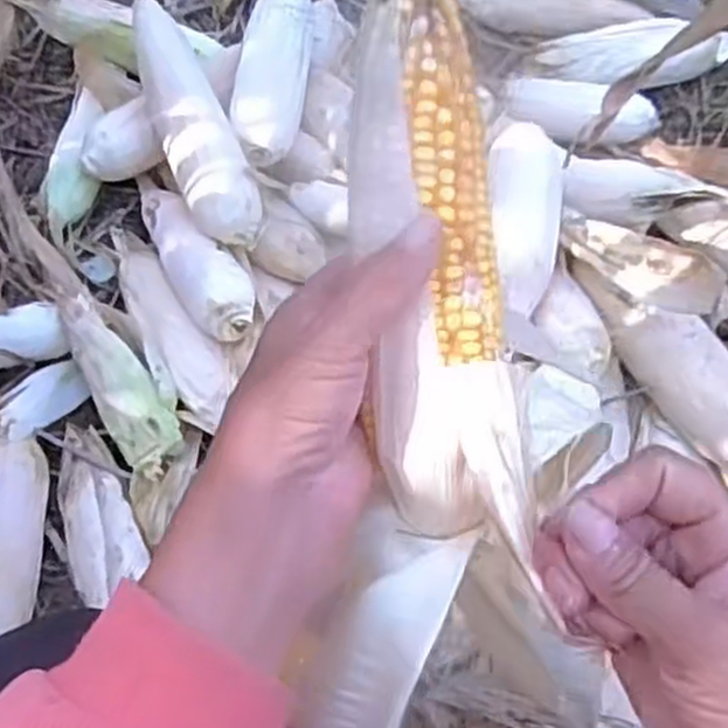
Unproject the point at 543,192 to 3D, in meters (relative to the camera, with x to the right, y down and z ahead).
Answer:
(0.149, -0.144, 0.773)

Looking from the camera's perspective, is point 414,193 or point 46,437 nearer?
point 414,193

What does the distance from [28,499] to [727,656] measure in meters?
0.551

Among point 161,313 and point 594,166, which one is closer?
point 161,313

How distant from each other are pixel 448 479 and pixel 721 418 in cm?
45.0

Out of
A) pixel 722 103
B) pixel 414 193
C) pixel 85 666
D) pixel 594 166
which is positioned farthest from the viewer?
pixel 722 103

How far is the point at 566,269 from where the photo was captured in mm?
784

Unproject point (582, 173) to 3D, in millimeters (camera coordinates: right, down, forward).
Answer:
(196, -173, 841)

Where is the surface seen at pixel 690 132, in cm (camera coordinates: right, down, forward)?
(33.5, -24.1, 97.4)

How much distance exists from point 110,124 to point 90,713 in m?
0.641

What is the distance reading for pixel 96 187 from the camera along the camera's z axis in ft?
2.752

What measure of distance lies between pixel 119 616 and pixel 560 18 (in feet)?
2.960

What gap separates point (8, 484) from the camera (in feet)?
2.197

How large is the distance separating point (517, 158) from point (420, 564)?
1.678 feet

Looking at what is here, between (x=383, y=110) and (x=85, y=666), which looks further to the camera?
(x=383, y=110)

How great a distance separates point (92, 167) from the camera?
0.794 meters

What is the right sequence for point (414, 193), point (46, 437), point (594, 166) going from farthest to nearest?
point (594, 166) > point (46, 437) > point (414, 193)

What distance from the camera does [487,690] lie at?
68.0 centimetres

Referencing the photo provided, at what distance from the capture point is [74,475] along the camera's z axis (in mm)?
706

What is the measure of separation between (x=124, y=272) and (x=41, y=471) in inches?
8.19

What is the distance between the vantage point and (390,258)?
317 mm

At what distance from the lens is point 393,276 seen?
1.044 feet

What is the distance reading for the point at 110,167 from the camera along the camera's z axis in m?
0.802
